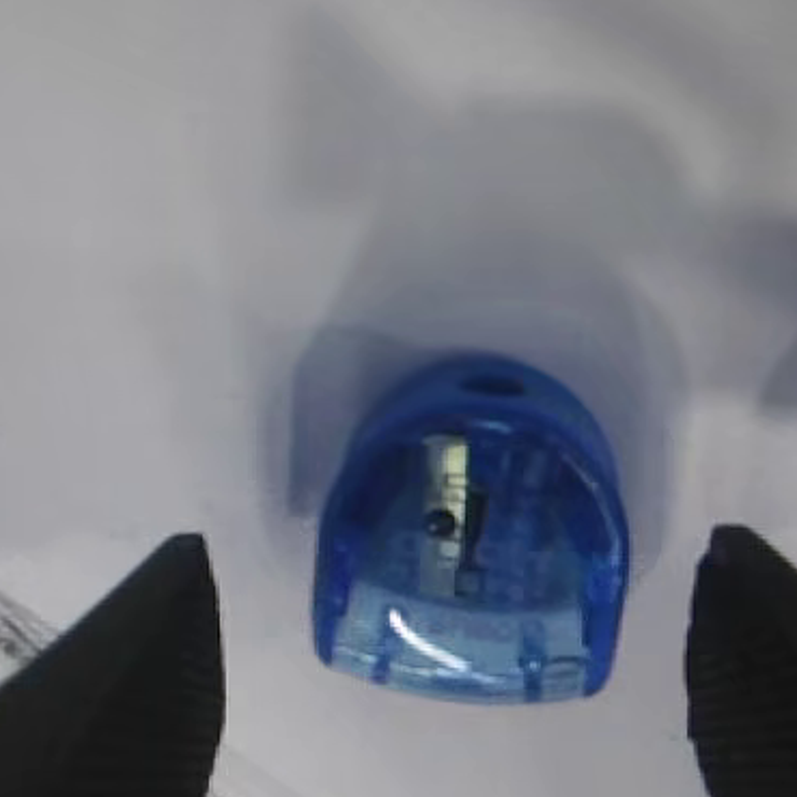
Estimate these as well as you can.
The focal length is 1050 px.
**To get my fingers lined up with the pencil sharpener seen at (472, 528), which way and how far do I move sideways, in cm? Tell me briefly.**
Close to 0.3 centimeters to the right.

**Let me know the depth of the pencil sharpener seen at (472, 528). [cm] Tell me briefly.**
About 12.1 centimeters from the camera.

